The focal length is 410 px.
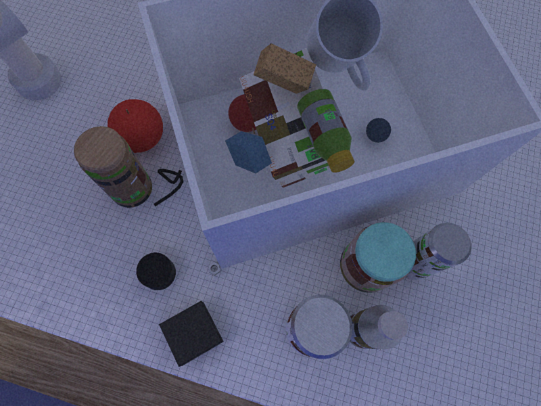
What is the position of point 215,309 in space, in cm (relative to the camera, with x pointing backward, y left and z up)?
(-60.3, 8.0, -15.5)

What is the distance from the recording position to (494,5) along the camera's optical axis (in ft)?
2.618

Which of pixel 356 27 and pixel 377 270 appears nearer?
pixel 377 270

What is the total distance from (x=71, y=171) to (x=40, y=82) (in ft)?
0.517

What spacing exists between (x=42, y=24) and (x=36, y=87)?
0.539 ft

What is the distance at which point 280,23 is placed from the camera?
1.980ft

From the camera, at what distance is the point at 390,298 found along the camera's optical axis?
2.014 feet

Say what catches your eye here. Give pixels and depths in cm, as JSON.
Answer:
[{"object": "mug", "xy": [345, 37], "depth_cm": 58.0}, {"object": "jar", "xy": [378, 257], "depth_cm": 52.2}, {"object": "can", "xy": [439, 250], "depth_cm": 50.2}]

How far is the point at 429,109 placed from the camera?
0.671m

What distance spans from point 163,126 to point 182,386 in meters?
0.795

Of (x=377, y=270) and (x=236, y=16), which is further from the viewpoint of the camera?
(x=236, y=16)

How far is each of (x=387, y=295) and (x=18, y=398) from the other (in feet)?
3.183

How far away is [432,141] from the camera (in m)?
0.691

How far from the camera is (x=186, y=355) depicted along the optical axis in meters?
0.552

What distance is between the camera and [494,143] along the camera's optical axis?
46.0cm

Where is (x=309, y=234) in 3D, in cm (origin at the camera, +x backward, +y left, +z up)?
(-59.4, -5.6, -4.5)

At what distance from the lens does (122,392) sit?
1153 millimetres

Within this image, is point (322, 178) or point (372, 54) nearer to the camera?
point (322, 178)
